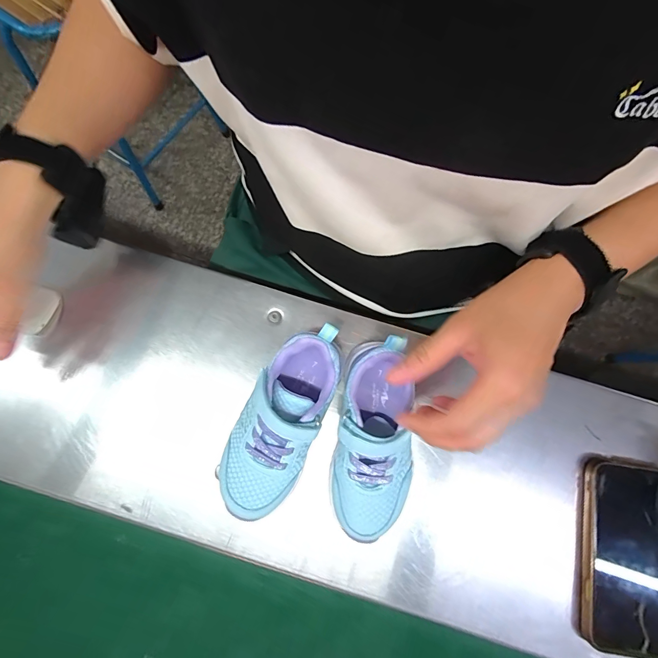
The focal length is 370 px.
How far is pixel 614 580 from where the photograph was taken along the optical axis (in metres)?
0.31

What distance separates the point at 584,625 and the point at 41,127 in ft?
1.93

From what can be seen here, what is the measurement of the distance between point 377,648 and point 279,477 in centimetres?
18.9

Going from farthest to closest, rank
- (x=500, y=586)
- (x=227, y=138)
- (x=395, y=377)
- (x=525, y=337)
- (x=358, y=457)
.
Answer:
(x=227, y=138), (x=500, y=586), (x=358, y=457), (x=395, y=377), (x=525, y=337)

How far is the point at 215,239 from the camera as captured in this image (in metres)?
1.14

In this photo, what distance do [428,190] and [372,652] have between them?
1.268 ft

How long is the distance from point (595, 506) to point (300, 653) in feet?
0.96

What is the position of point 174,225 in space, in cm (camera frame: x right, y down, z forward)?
(-48.6, -32.6, 115.2)

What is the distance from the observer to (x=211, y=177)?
1.19m

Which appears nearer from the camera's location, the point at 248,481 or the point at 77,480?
the point at 248,481

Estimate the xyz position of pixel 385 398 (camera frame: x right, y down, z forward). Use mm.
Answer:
(51, 63, 330)

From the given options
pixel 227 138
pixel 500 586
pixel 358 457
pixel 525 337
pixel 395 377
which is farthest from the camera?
pixel 227 138

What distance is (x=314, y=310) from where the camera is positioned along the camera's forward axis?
1.194 feet

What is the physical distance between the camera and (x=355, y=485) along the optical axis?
0.29m

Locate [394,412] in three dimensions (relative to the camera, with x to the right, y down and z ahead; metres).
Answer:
(0.058, 0.074, 0.327)

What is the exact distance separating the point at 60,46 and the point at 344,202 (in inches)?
10.28

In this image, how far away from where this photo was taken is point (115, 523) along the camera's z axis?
13.31 inches

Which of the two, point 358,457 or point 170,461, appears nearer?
point 358,457

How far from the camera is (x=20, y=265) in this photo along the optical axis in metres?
0.27

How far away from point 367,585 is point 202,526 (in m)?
0.15

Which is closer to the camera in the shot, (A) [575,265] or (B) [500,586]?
(A) [575,265]

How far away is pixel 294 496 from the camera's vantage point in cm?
32.6

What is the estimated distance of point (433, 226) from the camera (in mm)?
267
